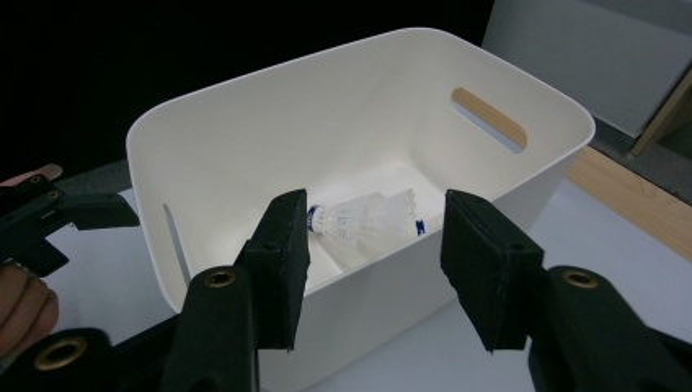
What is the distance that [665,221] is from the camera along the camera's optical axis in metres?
0.361

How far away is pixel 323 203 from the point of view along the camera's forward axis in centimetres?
36.3

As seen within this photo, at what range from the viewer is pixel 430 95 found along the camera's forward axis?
0.337 m

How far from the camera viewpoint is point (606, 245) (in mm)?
321

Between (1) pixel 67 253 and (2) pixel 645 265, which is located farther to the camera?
(1) pixel 67 253

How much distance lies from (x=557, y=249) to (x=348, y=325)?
22.9 cm

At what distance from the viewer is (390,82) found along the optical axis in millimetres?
330

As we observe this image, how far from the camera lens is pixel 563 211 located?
34.9cm

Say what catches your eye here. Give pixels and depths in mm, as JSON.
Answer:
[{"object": "shuttlecock", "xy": [364, 221], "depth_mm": 299}]

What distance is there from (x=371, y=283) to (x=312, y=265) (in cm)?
15.3

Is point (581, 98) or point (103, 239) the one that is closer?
point (103, 239)

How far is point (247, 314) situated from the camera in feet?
0.193

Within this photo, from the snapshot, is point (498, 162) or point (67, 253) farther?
point (67, 253)

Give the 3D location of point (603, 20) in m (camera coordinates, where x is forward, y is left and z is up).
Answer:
(1.122, -0.821, 0.558)

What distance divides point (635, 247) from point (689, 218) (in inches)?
4.05

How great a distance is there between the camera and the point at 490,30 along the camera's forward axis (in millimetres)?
1434

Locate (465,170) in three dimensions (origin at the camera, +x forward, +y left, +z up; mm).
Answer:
(336, -114, 24)

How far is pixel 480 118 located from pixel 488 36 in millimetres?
1161
